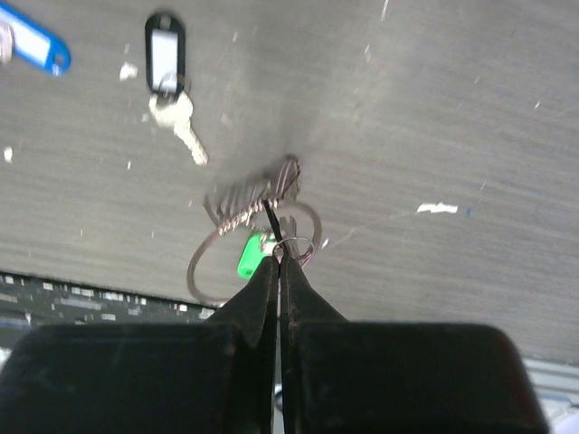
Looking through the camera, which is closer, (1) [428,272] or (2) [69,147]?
(2) [69,147]

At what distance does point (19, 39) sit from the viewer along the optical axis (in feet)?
0.640

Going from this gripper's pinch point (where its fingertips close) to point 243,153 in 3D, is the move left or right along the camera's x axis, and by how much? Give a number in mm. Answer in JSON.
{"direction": "left", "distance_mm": 26}

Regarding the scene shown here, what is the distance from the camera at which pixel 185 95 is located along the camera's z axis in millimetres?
217

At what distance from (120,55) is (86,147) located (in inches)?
2.68

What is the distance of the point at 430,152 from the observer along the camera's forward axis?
246 mm

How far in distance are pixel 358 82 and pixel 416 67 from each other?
35 millimetres

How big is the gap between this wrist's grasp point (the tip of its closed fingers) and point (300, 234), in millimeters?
136

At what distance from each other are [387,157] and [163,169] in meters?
0.156

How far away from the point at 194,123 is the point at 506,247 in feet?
0.887

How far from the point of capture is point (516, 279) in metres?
0.323

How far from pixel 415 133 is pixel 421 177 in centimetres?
3.6

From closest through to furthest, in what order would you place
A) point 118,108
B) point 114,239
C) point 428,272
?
point 118,108
point 114,239
point 428,272

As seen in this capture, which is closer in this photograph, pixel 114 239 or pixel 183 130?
pixel 183 130

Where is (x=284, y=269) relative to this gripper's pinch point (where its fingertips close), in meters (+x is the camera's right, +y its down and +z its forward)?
(0.002, -0.001, -0.026)

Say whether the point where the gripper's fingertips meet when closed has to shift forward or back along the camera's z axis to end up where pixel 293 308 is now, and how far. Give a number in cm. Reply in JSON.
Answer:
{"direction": "back", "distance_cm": 6.1}

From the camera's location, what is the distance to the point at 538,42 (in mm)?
207

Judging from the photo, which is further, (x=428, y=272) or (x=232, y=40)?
(x=428, y=272)

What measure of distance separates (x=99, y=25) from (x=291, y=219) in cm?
17.1

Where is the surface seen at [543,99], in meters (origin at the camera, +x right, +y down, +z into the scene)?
(0.167, -0.079, 0.226)

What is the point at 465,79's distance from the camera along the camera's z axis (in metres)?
0.217

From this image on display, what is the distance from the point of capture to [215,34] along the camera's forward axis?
7.84 inches

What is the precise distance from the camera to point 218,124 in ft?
0.752

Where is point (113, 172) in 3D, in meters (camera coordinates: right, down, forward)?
(-0.119, -0.034, 0.247)

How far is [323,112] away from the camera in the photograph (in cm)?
22.7

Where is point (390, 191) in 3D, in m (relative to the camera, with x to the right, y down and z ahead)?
(0.078, -0.022, 0.263)

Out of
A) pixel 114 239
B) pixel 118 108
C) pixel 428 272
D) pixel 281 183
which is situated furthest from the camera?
pixel 428 272
